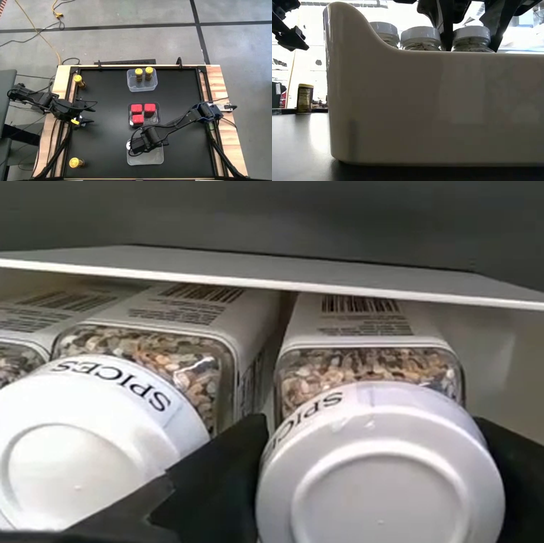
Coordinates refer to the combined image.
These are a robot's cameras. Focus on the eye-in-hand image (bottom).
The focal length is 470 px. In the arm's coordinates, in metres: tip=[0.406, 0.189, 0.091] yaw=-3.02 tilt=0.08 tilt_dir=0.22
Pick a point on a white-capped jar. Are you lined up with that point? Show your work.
White-capped jar: at (378, 503)
Where the gripper would land: (368, 436)
Error right in the picture ~ 0.002 m
Error up in the picture ~ 0.005 m (measured parallel to the ground, though from here the point appears below the landing spot)
Picture right, in the arm's axes = (cos(yaw), sin(yaw)) = (cos(-3.02), sin(-3.02)) = (-0.993, -0.121)
Picture up, in the arm's axes = (-sin(yaw), cos(yaw)) = (0.121, -0.993)
Move = error right * picture right + error up * picture up = 0.002 * (-0.993, -0.121) + 0.005 * (0.121, -0.993) = (-0.001, -0.005) m
New position = tip + move = (0.406, 0.189) + (-0.001, -0.005) = (0.405, 0.184) m
Distance to move = sqrt((-0.001)**2 + (-0.005)**2) = 0.005 m
Lined up (within 0.02 m)? 0.005 < 0.02, so yes
